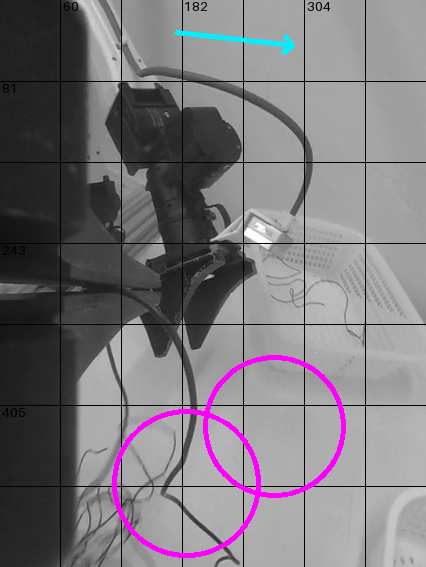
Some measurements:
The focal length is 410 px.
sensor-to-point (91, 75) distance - 18.8 inches
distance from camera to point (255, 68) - 29.3 inches
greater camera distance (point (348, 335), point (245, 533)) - point (348, 335)
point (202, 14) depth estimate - 28.7 inches
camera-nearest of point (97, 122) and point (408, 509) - point (408, 509)
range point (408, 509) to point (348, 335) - 12.9 inches
